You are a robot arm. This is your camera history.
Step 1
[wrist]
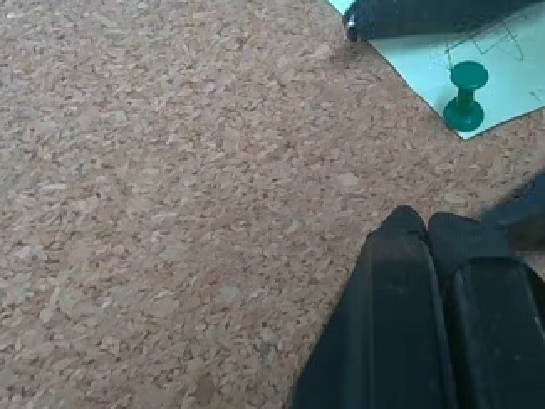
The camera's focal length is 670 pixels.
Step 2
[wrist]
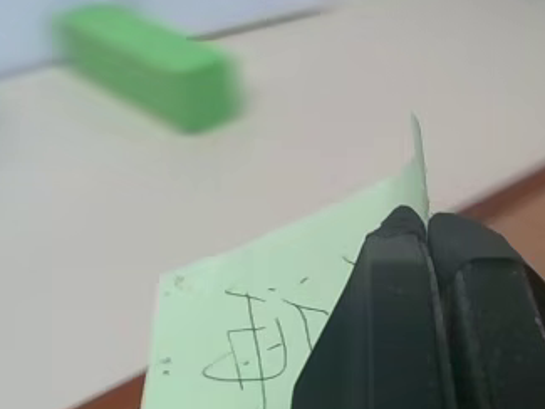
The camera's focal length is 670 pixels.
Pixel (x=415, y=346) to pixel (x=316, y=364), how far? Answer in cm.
1.0
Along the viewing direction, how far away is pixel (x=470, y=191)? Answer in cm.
38.3
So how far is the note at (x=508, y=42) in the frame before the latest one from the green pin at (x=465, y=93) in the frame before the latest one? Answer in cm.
3.2
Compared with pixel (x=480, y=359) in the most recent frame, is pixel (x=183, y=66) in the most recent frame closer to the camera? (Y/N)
N
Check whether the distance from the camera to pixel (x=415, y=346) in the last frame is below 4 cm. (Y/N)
N
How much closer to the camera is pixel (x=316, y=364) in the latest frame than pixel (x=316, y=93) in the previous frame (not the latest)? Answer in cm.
6.2
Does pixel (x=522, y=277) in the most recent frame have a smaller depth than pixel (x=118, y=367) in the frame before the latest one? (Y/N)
Y
